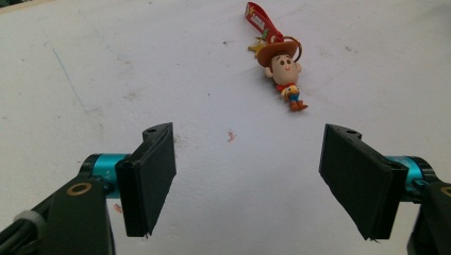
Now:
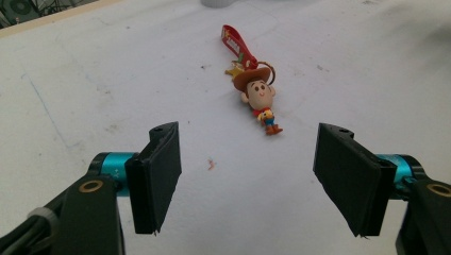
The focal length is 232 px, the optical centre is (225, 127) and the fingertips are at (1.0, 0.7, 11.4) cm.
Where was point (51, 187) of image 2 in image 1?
[69, 148]
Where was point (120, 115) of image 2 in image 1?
[139, 84]
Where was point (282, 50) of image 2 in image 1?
[308, 30]
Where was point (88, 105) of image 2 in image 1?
[108, 73]
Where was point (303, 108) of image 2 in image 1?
[330, 88]
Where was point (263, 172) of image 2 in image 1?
[285, 147]
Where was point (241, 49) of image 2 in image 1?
[266, 25]
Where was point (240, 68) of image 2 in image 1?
[264, 44]
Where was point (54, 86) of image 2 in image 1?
[75, 54]
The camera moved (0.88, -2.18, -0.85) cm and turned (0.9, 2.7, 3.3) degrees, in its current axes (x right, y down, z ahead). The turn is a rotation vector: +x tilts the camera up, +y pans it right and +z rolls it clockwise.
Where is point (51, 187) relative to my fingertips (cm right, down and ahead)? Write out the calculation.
Same point in image 1: (69, 148)
Lens distortion: small
With the camera's turn undone = (69, 148) rotated by (-0.9, -2.7, -3.3) degrees = (54, 162)
Parallax in y = 162 - 187 = -25 px
Pixels from centre = 162 - 127 = 35 px
Depth = (focal length · move down - pixels from centre · move ahead) / parallax = (232 · (-2.18) - 35 · (-0.85)) / (-25) = (-505.76 - (-29.75)) / (-25) = -476.01 / (-25) = 19.0 cm
Right of the camera ≈ -14.5 cm
Down from the camera ≈ 5.0 cm
Offset = (right, down, depth) - fingertips = (-14.5, 5.0, 19.0) - (1.0, 0.7, 11.4) = (-15.5, 4.3, 7.6) cm
Would closing now pinch that exact spot? no
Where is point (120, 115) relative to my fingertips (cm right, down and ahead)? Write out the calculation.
Same point in image 1: (139, 84)
Lens distortion: small
With the camera's turn undone = (139, 84) rotated by (-0.9, -2.7, -3.3) degrees = (124, 92)
Parallax in y = 92 - 115 = -23 px
Pixels from centre = 92 - 127 = -35 px
Depth = (focal length · move down - pixels from centre · move ahead) / parallax = (232 · (-2.18) - (-35) · (-0.85)) / (-23) = (-505.76 - 29.75) / (-23) = -535.51 / (-23) = 23.3 cm
Right of the camera = (x - centre x) · depth / focal length = (120 - 225) · 23.3 / 232 = -10.5 cm
Down from the camera = (y - centre y) · depth / focal length = (115 - 127) · 23.3 / 232 = -1.2 cm
Offset = (right, down, depth) - fingertips = (-10.5, -1.2, 23.3) - (1.0, 0.7, 11.4) = (-11.5, -1.9, 11.9) cm
Would closing now pinch that exact spot? no
